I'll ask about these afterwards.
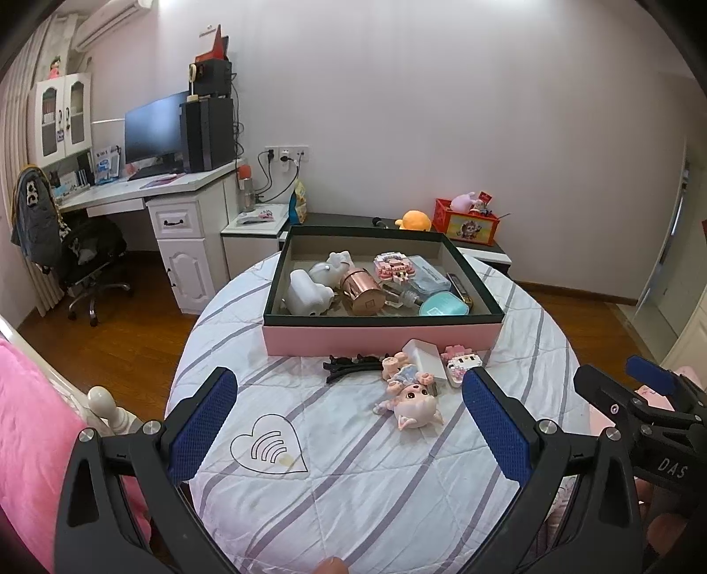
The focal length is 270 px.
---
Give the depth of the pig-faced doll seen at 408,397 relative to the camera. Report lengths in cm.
23.0 cm
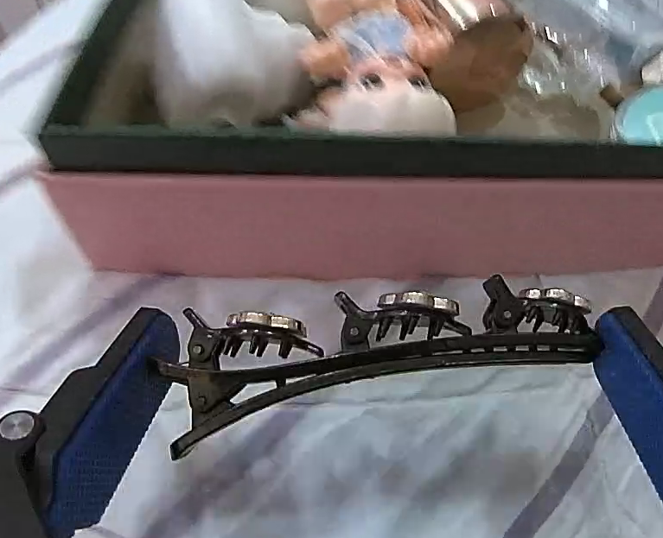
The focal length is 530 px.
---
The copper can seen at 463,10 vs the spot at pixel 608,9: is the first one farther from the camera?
no
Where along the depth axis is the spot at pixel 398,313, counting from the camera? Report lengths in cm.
11.0 cm
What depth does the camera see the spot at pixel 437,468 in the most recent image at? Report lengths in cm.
13.1 cm
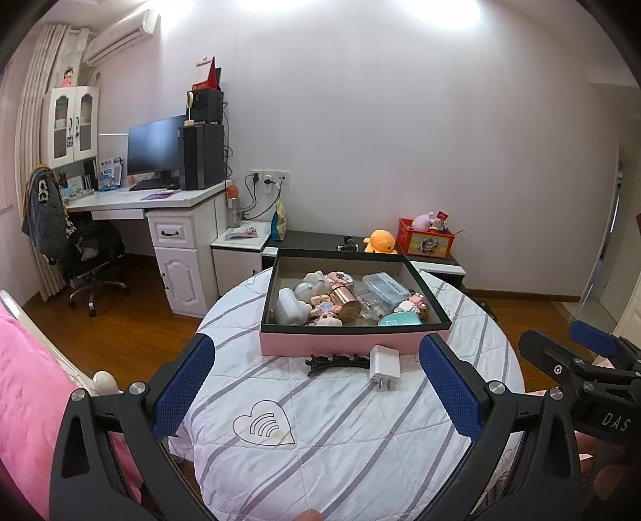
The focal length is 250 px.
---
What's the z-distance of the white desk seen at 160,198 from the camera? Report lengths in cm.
108.6 cm
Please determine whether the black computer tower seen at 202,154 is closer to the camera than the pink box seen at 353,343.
no
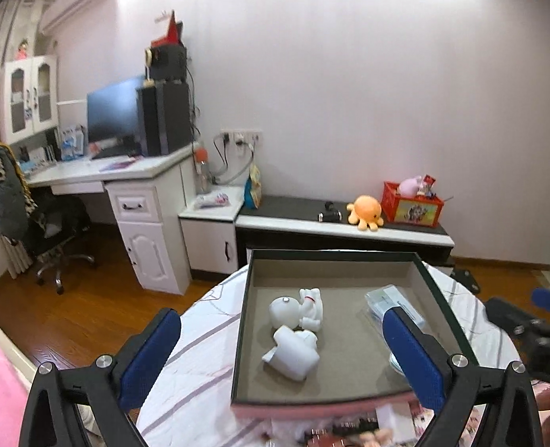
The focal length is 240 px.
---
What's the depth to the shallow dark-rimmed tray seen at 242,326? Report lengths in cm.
25.7 cm
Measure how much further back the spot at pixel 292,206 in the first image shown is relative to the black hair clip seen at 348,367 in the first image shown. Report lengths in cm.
103.8 cm
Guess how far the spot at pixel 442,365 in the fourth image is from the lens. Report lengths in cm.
5.7 cm
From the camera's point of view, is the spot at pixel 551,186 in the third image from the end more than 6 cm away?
yes
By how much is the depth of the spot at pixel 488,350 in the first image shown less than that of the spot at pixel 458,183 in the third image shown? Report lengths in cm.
107.5 cm
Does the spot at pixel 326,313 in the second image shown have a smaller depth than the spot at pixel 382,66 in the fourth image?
yes
